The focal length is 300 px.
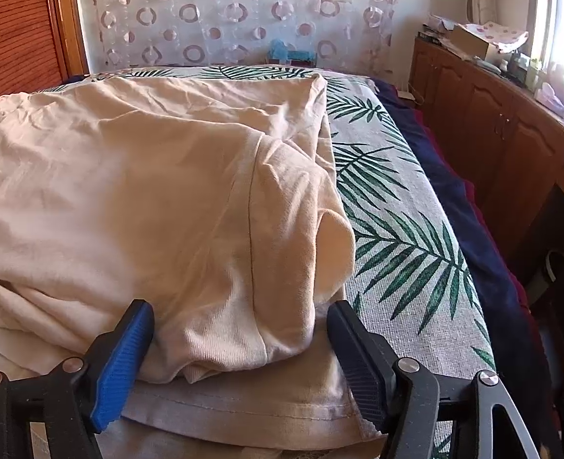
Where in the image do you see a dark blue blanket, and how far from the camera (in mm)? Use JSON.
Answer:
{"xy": [466, 208], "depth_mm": 658}

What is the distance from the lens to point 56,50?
903mm

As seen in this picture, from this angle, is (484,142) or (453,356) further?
(484,142)

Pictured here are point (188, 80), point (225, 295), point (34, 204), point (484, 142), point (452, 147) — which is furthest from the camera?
point (452, 147)

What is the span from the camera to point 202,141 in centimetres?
18.5

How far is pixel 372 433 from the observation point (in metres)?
0.091

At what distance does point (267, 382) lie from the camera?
0.107 meters

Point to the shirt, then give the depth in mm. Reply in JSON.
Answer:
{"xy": [155, 198], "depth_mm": 170}

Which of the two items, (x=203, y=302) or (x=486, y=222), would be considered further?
(x=486, y=222)

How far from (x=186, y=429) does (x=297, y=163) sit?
0.408 ft

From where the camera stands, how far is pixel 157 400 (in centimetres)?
9.8

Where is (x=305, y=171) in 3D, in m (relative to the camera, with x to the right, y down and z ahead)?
(0.011, -0.026, 0.138)

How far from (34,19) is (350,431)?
1.504 metres

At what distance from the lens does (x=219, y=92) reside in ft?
1.060

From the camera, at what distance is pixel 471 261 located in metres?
0.529

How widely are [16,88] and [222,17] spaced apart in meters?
1.403

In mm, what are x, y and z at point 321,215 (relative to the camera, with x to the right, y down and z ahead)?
(17, -6, 131)

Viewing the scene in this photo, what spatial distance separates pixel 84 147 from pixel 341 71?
6.666ft

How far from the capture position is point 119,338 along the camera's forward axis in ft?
0.268

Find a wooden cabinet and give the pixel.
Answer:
(500, 130)
